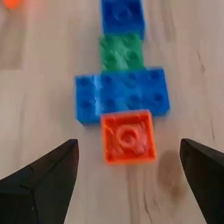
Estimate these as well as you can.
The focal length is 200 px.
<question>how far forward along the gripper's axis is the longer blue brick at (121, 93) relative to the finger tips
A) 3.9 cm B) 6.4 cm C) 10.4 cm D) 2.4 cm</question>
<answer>A)</answer>
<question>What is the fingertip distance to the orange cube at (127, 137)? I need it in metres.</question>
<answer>0.024 m</answer>
